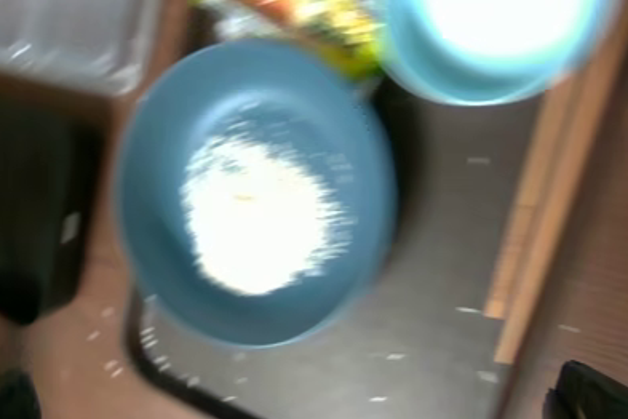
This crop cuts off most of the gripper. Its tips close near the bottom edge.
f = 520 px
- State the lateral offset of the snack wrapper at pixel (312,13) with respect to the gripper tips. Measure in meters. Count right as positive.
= +0.016
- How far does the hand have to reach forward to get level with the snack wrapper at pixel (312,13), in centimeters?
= 28.7
